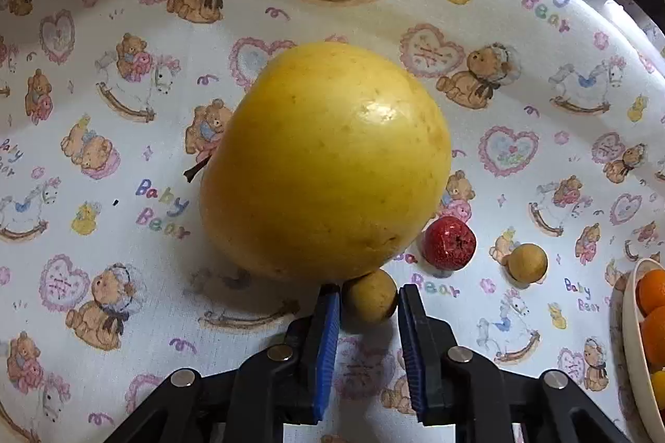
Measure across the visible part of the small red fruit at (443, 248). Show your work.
True size ≈ 2.6 cm
Opposite edges: (430, 262), (467, 225)
Apparent size = √((467 − 430)² + (262 − 225)²) = 52 px
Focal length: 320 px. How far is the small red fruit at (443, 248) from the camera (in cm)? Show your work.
Depth = focal length × true size ÷ apparent size = 320 × 2.6 ÷ 52 = 16.0 cm
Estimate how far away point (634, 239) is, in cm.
21.4
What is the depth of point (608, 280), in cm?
20.9
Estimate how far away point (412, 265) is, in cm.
15.7
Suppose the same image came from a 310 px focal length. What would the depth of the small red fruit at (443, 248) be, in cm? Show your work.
Depth = focal length × true size ÷ apparent size = 310 × 2.6 ÷ 52 = 15.5 cm
